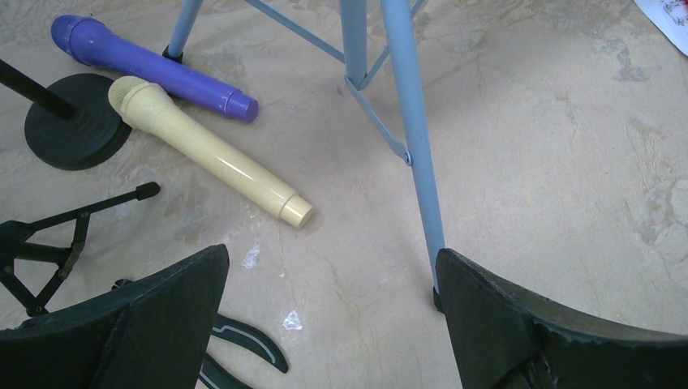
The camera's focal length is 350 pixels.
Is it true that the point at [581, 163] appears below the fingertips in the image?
No.

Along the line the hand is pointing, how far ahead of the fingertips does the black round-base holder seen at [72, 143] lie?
194 mm.

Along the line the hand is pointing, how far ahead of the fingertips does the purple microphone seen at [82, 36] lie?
280 mm.

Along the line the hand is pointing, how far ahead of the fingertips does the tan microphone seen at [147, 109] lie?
203 mm.

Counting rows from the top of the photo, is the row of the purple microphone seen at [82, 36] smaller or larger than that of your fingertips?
Smaller.

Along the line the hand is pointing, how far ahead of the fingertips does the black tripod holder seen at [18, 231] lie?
72 mm.

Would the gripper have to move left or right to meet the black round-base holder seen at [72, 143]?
Left.

